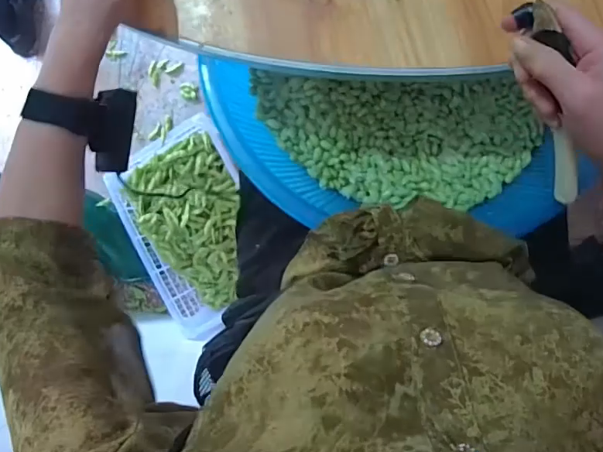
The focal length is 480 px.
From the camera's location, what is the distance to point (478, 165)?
0.477 metres

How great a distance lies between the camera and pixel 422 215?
0.360 m

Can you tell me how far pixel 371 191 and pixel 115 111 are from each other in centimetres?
26.7

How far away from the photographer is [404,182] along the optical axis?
1.597 ft

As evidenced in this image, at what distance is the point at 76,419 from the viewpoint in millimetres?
219

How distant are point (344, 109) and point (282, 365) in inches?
12.41

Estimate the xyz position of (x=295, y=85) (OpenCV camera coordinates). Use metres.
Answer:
(-0.006, -0.144, 0.475)

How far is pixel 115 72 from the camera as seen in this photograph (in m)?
1.198

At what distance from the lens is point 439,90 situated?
0.514 metres

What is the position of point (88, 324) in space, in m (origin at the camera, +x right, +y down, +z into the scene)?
(-0.144, 0.072, 0.300)

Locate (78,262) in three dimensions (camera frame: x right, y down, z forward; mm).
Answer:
(-170, 33, 338)

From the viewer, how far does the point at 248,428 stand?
0.219 meters

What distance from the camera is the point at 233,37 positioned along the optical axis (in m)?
0.378

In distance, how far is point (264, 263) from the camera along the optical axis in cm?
52.9
